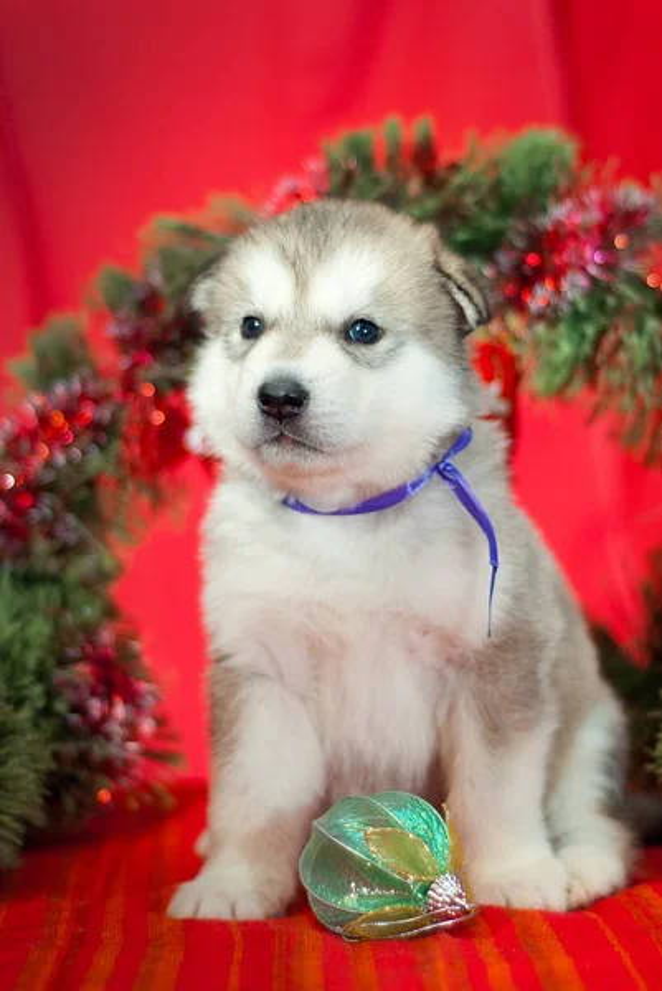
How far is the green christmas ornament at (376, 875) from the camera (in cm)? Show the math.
Edges: (298, 866), (459, 866)
True size ≈ 25.2 cm
Apparent size = 459 - 298 = 161 px
Focal length ≈ 1250 px
Distance from the camera = focal length · true size / apparent size = 1250 · 25.2 / 161 = 195.7 cm
